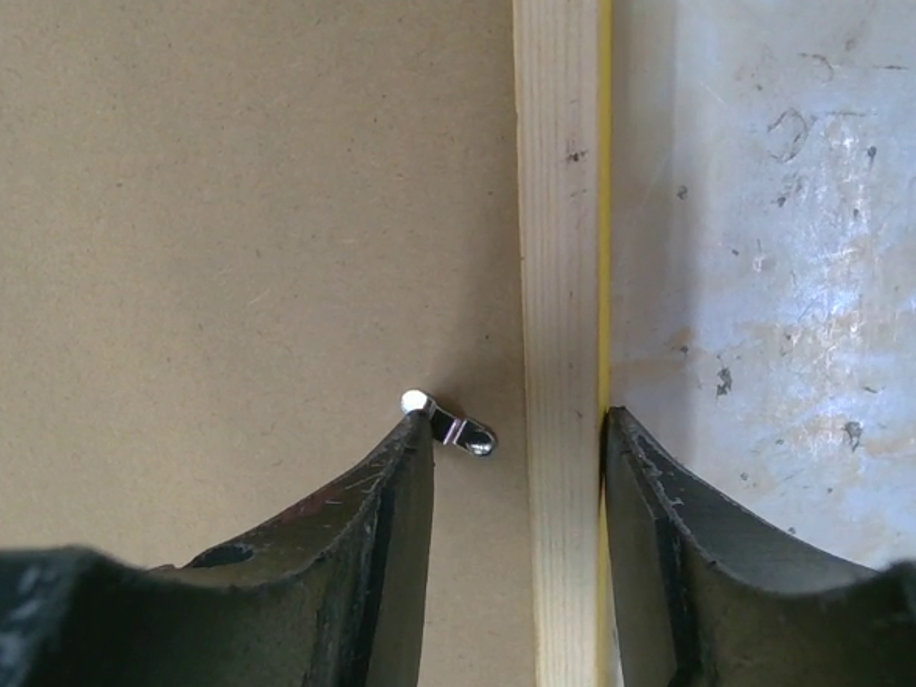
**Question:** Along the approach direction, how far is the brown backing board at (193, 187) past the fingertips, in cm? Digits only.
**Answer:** 4.1

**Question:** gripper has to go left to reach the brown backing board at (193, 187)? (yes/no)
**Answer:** Yes.

